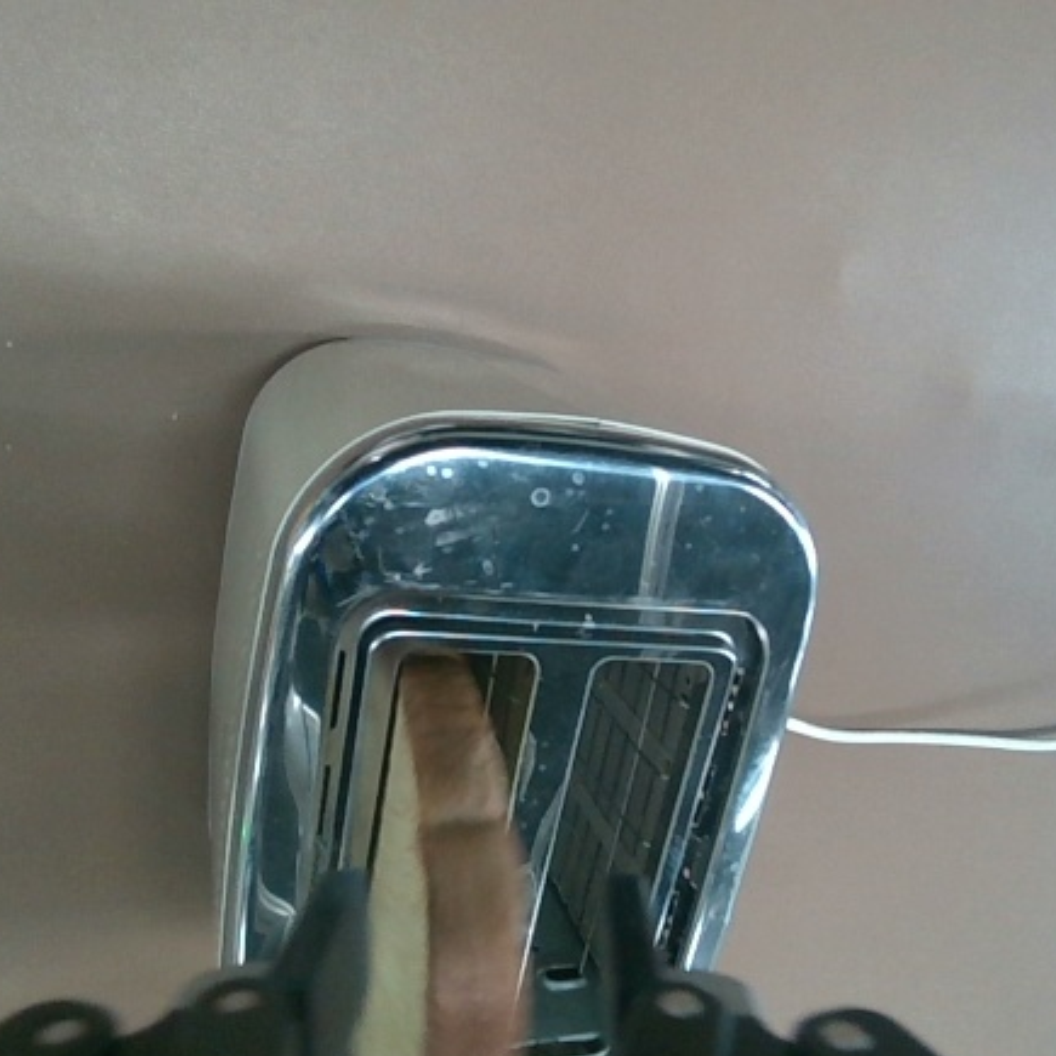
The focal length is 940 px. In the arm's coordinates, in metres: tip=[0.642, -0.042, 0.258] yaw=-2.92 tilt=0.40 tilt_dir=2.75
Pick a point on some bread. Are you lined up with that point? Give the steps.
Bread: at (443, 901)
Going straight down, the gripper lands at: (419, 768)
Error right in the image ≈ -0.004 m
Error up in the image ≈ -0.009 m
Image right, in the arm's axes = (cos(yaw), sin(yaw)) = (cos(-2.92), sin(-2.92)) = (-0.976, -0.220)
Image up, in the arm's axes = (-sin(yaw), cos(yaw)) = (0.220, -0.976)
Move = error right × image right + error up × image up = -0.004 × (-0.976, -0.220) + (-0.009) × (0.220, -0.976) = (0.002, 0.010) m
Target = tip + move = (0.642, -0.042) + (0.002, 0.010) = (0.644, -0.032) m
Distance to move = √(0.002² + 0.010²) = 0.010 m
Lined up (within 0.02 m)? 0.010 < 0.02, so yes
